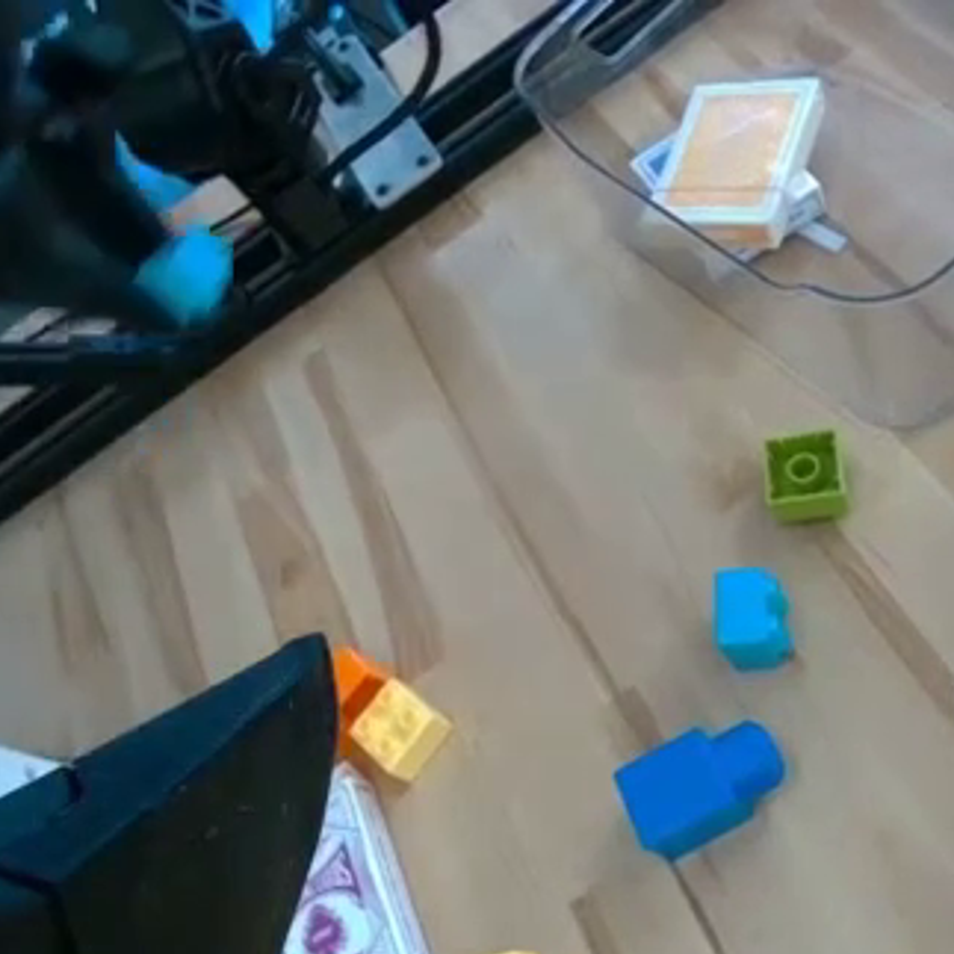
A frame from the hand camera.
To get the small blue block at (695,784) out of the picture by the longest sideways route, do I slide it left or right?
left
Which side of centre would the small blue block at (695,784) appear on in a copy of this photo wrongly mirrored left-to-right once, left or right?
left
